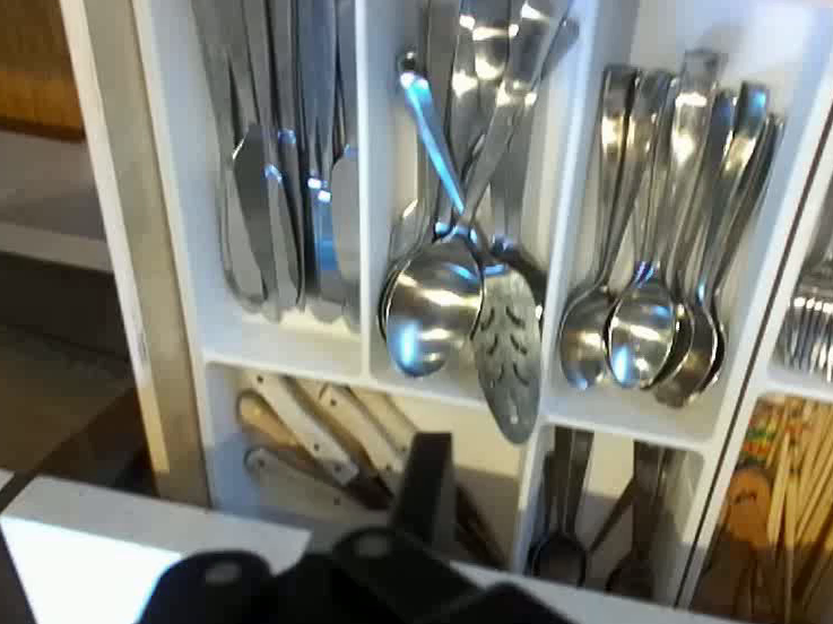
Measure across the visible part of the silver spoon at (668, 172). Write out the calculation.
Real span ~ 19.8 cm
Edge pixels: (631, 387), (689, 53)
Span in the image = sqrt((689 - 631)**2 + (387 - 53)**2) = 339 px
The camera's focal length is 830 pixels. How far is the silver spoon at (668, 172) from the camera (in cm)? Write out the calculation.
Distance = focal length * real span / span in the image = 830 * 19.8 / 339 = 48.5 cm
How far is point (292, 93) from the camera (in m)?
0.480
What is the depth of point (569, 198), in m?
0.455
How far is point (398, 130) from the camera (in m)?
0.488
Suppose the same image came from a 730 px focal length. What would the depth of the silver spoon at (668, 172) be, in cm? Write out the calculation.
Distance = focal length * real span / span in the image = 730 * 19.8 / 339 = 42.6 cm
